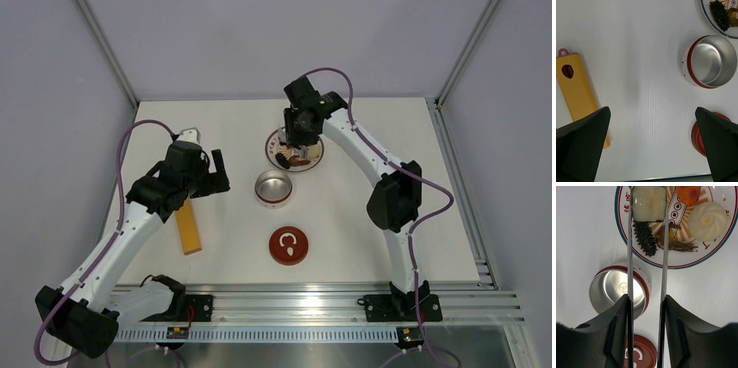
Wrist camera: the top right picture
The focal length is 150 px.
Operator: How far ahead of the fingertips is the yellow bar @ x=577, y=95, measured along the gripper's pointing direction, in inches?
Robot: Roughly 3.8 in.
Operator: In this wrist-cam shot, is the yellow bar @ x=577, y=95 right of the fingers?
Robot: No.
